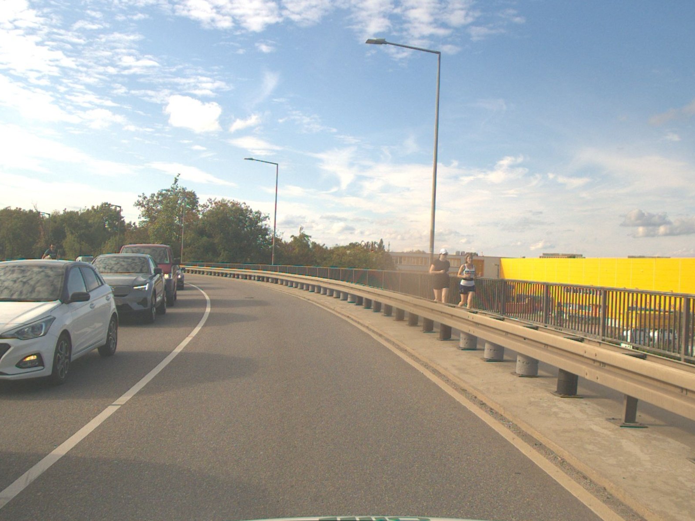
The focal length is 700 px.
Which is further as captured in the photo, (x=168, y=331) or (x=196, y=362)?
(x=168, y=331)

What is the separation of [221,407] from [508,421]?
2.92 meters

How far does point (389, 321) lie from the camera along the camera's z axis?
1642 cm

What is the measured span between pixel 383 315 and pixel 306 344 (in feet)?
18.6

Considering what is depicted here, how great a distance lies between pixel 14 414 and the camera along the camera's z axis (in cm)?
696

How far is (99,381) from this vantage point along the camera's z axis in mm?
8822

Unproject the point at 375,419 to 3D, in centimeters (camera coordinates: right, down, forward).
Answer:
(28, 148, 685)

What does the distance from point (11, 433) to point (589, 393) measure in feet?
19.1

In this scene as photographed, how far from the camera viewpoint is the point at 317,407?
289 inches

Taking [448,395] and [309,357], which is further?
[309,357]

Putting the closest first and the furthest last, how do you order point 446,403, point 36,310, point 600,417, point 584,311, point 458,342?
point 600,417, point 446,403, point 36,310, point 458,342, point 584,311

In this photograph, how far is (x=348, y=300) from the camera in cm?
2420

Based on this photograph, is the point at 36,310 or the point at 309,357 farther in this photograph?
the point at 309,357

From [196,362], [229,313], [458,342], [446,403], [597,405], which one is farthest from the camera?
[229,313]

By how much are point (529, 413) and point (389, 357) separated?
4.60 metres

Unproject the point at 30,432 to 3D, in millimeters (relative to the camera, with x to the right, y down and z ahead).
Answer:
(-2826, 1465, 6225)

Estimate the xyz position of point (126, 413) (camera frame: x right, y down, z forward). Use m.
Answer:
(-2.21, 1.45, 6.98)

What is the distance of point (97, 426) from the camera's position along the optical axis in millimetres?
6398

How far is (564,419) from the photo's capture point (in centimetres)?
649

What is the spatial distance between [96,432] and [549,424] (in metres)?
4.02

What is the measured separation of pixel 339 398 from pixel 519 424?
2160 millimetres

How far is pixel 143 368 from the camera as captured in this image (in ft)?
32.6

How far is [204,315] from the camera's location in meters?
18.7
